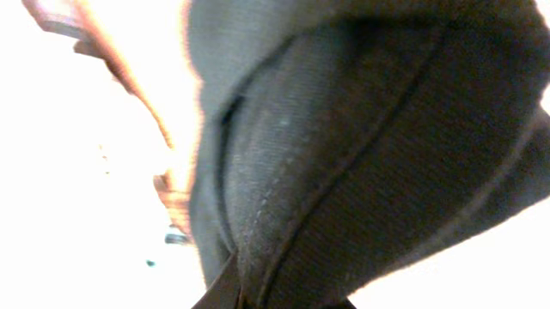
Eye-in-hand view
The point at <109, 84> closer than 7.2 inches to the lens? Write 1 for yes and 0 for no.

0

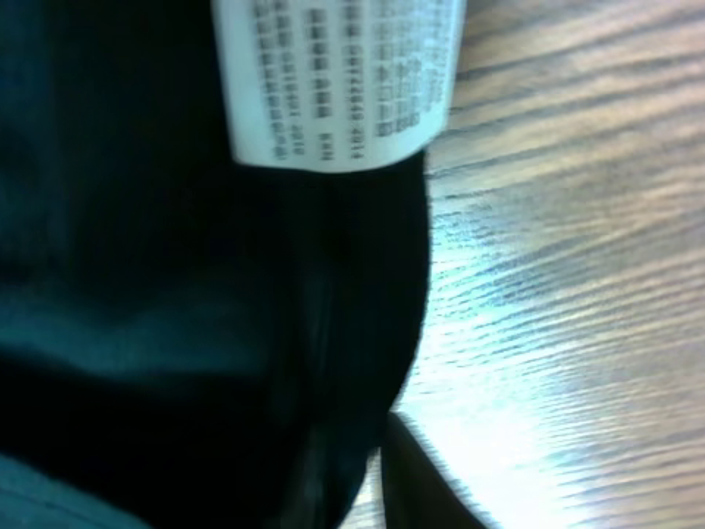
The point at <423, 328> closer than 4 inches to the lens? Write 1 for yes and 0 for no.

0

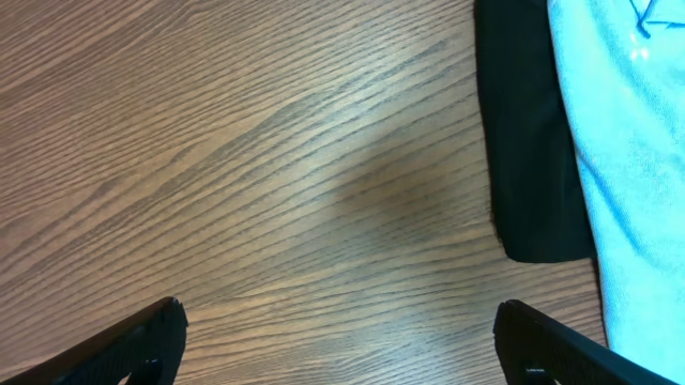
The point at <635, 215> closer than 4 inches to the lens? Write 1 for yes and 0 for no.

0

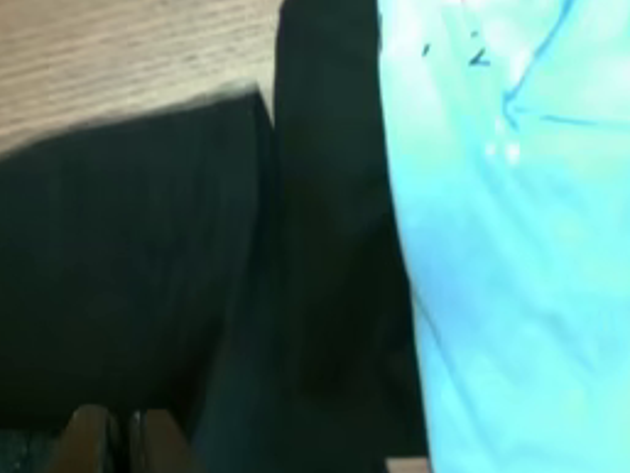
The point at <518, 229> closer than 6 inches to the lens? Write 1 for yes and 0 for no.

0

